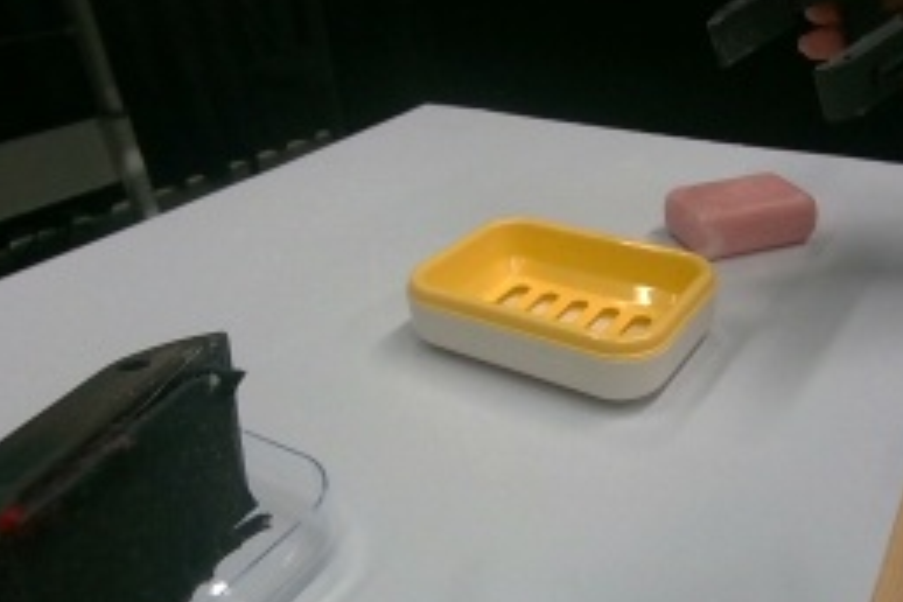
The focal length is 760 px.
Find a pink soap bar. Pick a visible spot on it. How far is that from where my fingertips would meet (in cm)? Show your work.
Where the fingertips would meet: at (607, 390), depth ≈ 11.4 cm
Pink soap bar: at (736, 215), depth ≈ 42.9 cm
Ahead = object depth - fingertip depth = 42.9 - 11.4 = 31.5 cm
Right of the fingertips ≈ 10.0 cm
Down from the fingertips ≈ -7.8 cm
Straight-line distance = √(ahead² + right² + down²) = √(31.5² + 10.0² + (-7.8)²) = 34.0 cm
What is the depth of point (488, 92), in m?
1.240
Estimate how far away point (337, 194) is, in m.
0.558
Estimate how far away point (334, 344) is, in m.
0.380
